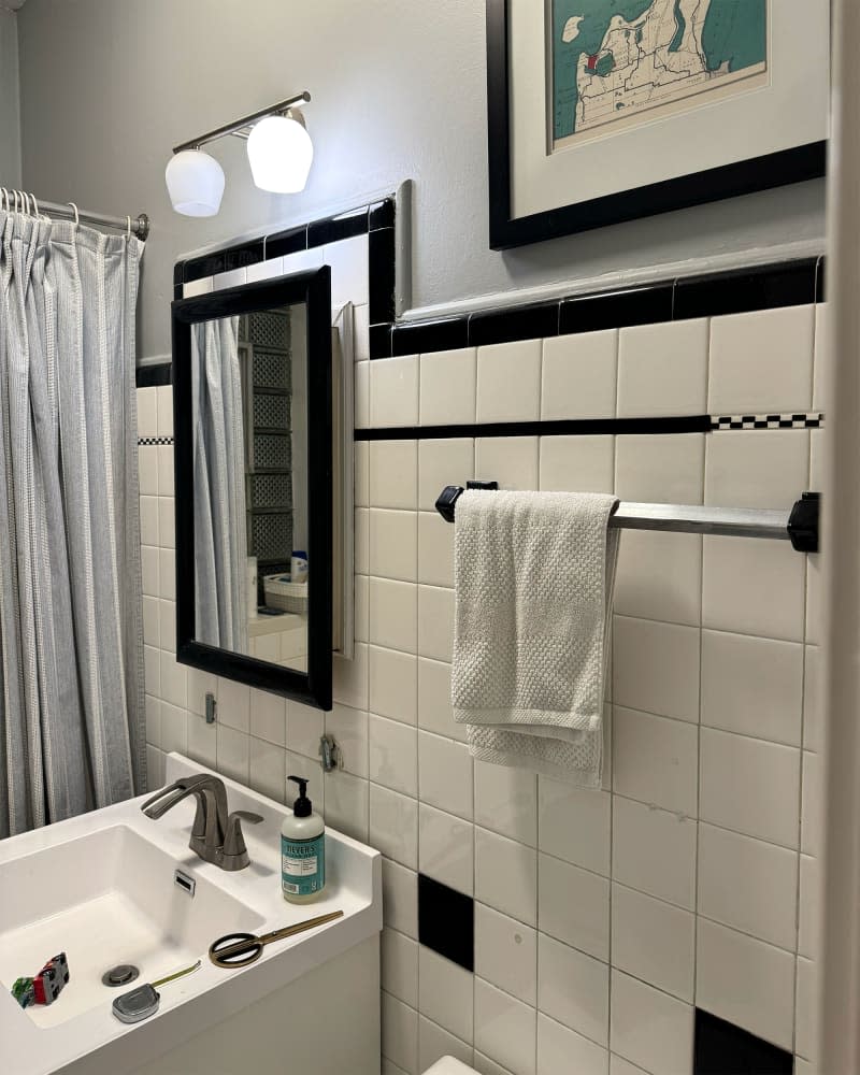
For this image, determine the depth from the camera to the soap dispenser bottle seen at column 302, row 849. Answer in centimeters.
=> 166.9 centimeters.
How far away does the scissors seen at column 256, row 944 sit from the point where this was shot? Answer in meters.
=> 1.555 meters.
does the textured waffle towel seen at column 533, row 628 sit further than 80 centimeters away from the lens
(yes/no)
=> Yes.
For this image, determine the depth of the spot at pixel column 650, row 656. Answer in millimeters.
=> 1374 millimeters.
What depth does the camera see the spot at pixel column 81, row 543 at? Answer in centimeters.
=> 214.4 centimeters.
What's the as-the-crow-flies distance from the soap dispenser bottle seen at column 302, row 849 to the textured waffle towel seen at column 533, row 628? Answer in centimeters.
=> 58.6 centimeters.
